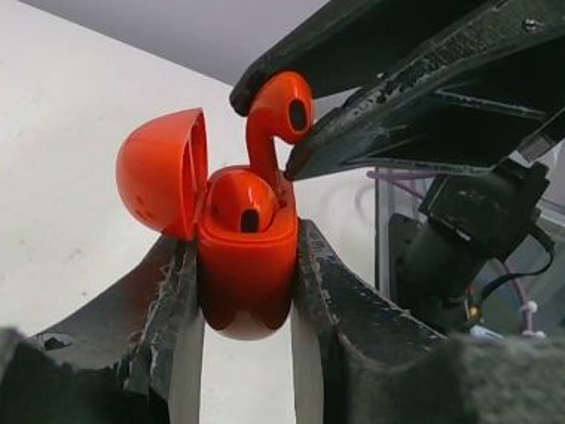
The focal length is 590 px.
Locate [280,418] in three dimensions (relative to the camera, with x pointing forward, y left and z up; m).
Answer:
(0.380, 0.002, -0.130)

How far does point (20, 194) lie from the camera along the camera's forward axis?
0.449 m

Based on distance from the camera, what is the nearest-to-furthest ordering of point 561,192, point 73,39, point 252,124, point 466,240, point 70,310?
1. point 252,124
2. point 70,310
3. point 466,240
4. point 73,39
5. point 561,192

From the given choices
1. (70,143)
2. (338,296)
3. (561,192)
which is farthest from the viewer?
(561,192)

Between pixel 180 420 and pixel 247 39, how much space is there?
71.6 centimetres

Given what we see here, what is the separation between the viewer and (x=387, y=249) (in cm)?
57.7

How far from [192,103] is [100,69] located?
116mm

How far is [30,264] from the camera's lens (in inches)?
15.70

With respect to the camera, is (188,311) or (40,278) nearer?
(188,311)

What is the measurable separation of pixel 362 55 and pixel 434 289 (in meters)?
0.418

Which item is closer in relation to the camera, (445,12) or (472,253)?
(445,12)

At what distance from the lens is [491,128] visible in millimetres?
156

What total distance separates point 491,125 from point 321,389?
0.103 meters

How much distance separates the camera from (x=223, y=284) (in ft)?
0.380

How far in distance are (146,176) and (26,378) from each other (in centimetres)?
7.5

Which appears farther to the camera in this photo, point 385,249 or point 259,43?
point 259,43

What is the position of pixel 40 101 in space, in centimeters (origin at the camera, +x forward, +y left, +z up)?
(56.4, 24.3, 11.0)

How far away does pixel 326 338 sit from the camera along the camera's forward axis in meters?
0.078

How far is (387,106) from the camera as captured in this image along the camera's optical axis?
121 mm

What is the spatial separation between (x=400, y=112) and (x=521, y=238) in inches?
15.09

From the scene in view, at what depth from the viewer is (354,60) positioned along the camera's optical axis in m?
0.138

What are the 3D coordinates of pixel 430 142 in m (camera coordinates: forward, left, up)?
(0.151, -0.038, 0.018)

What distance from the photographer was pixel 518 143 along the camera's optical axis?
6.42 inches
